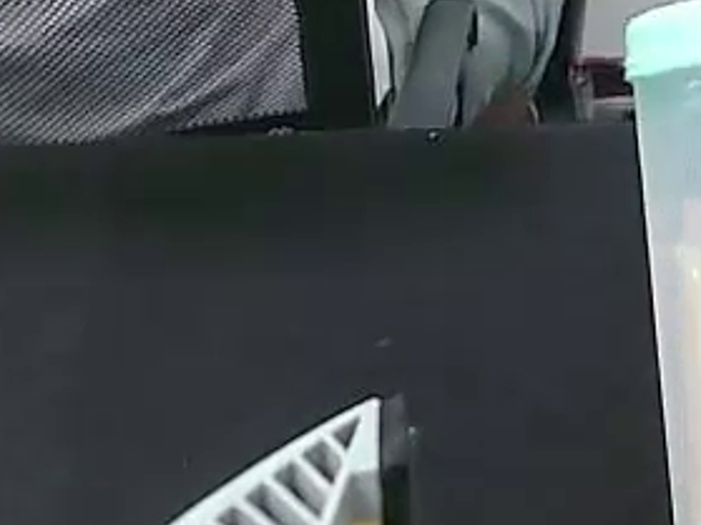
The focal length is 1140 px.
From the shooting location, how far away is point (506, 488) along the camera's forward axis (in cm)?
36.3

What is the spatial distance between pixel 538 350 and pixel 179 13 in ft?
1.128

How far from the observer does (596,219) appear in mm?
464

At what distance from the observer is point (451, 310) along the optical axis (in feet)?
1.396

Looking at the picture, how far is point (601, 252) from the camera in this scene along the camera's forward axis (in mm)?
449

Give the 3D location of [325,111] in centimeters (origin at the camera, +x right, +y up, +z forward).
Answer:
(-1.6, 9.4, 71.4)

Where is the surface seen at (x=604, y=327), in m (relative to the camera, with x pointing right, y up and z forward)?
(0.094, -0.024, 0.416)

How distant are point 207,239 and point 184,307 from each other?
39mm

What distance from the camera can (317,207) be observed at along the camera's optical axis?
0.474 metres

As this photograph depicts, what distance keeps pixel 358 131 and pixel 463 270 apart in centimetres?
10.2

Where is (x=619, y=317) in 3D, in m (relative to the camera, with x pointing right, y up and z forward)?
(0.100, -0.021, 0.419)

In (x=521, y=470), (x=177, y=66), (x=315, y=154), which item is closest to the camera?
(x=521, y=470)

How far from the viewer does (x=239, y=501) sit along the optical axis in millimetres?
111

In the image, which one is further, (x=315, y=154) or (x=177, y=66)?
(x=177, y=66)

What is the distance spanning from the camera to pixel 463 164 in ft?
1.620

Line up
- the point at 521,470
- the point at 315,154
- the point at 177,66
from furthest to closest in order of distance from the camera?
1. the point at 177,66
2. the point at 315,154
3. the point at 521,470

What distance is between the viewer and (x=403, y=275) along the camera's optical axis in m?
0.441

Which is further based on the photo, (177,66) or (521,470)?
(177,66)

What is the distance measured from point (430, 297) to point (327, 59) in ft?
0.949

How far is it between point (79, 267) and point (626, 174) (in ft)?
0.753

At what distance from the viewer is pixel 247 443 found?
0.380m

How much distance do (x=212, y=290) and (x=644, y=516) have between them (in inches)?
7.11

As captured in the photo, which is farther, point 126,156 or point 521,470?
point 126,156
